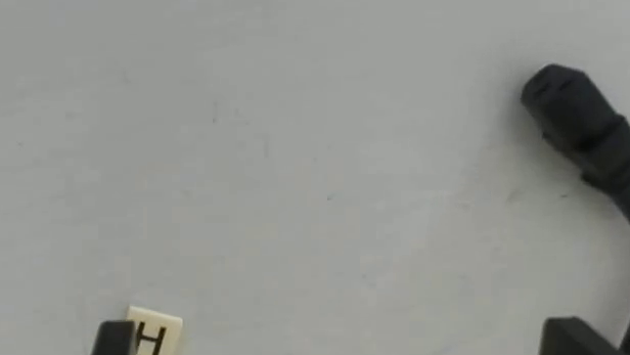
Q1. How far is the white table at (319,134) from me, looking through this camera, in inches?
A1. about 9.8 inches

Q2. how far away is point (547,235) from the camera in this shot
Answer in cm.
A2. about 27.4 centimetres

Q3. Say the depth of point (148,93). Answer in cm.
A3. about 23.2 centimetres

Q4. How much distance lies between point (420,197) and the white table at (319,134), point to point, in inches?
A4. about 1.6 inches

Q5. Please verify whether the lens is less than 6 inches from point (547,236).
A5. nope

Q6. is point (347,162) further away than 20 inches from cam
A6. nope

